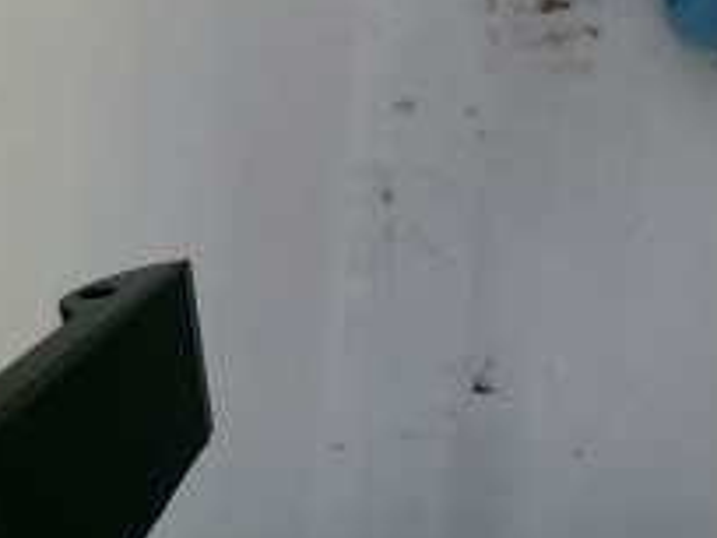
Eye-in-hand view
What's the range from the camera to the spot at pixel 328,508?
0.291 m
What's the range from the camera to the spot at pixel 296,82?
0.272 m
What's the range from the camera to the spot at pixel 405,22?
0.261 m
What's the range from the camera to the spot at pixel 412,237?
0.271 m
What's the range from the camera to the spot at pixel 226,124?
0.279 m
